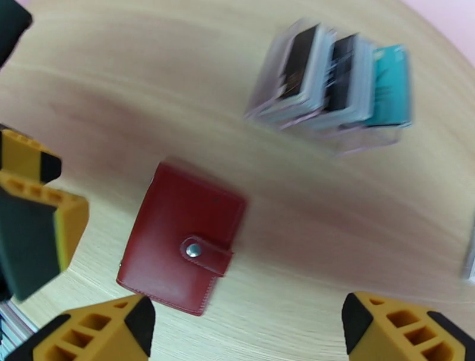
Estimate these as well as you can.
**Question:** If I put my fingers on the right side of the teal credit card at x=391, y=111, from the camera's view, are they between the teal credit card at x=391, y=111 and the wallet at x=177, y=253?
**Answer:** No

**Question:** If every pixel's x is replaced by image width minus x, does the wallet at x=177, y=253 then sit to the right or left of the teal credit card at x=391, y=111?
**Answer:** Right

